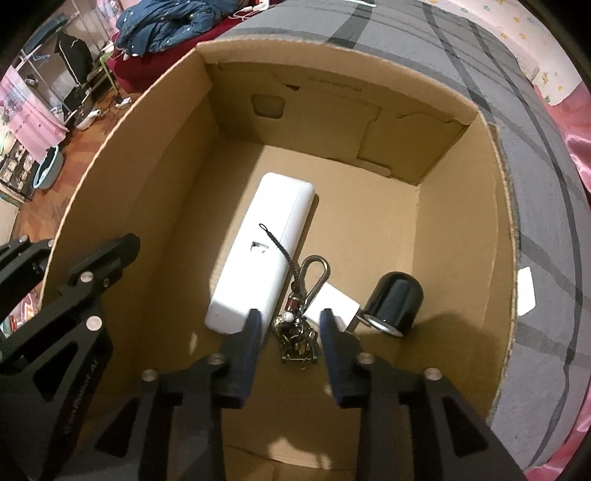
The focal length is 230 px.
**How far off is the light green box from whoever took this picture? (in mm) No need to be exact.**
Not in this picture.

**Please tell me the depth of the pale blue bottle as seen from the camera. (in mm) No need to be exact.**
No pale blue bottle in view.

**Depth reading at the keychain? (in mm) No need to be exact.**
157

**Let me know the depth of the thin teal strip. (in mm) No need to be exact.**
Thin teal strip not visible.

